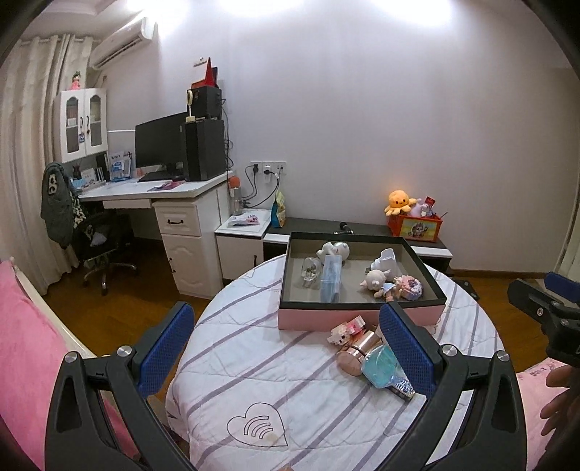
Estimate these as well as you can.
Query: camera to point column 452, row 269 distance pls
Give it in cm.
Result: about 150.6cm
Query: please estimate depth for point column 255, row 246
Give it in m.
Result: about 1.307m
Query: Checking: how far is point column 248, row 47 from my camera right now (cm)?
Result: about 110.4cm
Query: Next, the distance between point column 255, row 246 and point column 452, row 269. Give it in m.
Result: about 1.643m
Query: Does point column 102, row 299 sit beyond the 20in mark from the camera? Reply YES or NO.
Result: YES
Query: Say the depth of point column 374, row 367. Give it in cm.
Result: about 23.2cm
